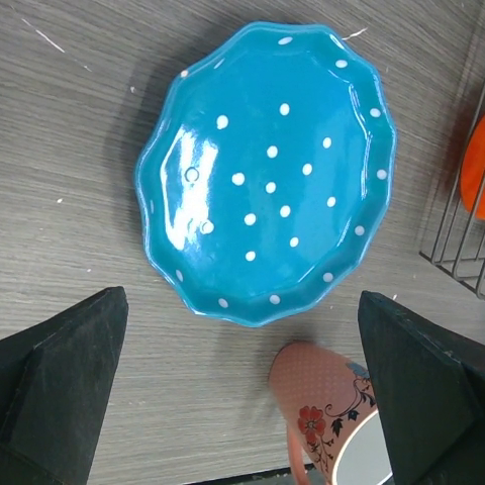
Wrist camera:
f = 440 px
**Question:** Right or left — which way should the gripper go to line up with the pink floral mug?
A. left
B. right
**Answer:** B.

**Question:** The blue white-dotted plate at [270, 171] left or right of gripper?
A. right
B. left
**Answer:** A.

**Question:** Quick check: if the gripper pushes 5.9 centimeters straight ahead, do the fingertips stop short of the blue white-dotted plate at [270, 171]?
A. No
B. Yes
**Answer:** B.

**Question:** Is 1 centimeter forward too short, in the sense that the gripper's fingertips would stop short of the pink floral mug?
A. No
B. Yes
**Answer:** B.

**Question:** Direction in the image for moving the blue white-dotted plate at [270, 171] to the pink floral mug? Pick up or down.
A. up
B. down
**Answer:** B.

